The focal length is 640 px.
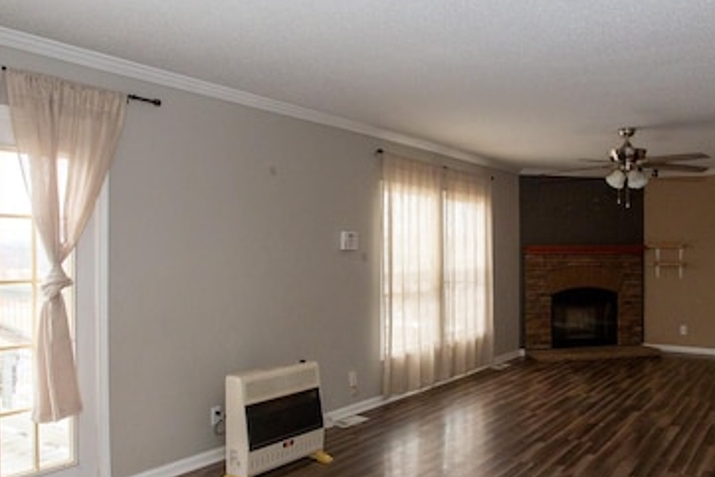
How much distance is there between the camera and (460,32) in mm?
3190

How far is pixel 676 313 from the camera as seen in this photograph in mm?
8348

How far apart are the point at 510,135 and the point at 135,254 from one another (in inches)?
138

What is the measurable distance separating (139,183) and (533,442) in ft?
10.6

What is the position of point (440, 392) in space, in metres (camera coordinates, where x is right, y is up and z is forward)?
(0.83, -1.53, 6.18)

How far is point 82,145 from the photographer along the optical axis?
363 cm

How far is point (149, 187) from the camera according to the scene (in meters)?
3.99

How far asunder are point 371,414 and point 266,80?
2888 millimetres

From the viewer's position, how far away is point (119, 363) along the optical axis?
151 inches

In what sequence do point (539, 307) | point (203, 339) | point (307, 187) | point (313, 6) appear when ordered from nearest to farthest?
point (313, 6) → point (203, 339) → point (307, 187) → point (539, 307)

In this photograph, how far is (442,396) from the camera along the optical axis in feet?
19.8

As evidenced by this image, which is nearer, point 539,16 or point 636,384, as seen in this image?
point 539,16

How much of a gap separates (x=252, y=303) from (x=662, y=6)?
3.14m

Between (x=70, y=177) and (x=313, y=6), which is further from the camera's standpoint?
(x=70, y=177)

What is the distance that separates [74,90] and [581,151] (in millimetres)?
4934

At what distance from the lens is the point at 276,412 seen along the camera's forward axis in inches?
161

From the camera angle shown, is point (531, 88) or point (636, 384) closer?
point (531, 88)

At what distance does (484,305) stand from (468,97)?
11.0 ft

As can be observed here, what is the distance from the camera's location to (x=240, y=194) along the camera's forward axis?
453cm

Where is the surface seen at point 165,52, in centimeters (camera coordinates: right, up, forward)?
(-104, 101, 368)

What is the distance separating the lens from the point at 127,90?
13.0 ft

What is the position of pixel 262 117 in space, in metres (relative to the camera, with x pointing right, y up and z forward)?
(-0.67, 0.86, 4.72)

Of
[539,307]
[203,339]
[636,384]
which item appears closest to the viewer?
[203,339]
